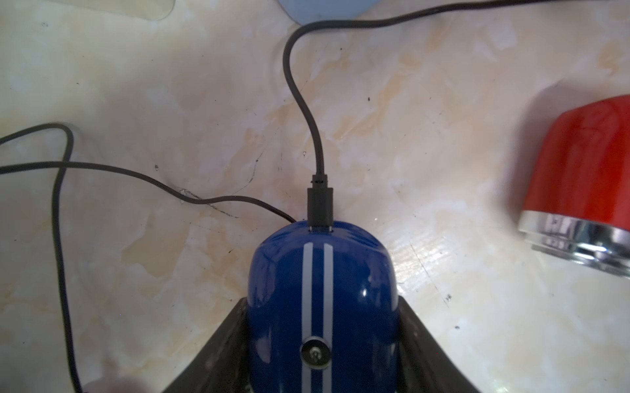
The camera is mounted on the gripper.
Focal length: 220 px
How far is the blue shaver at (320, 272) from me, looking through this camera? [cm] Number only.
7.2

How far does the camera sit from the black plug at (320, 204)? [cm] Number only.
8.3

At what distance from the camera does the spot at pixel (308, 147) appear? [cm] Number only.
12.1

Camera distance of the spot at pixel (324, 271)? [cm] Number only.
7.2

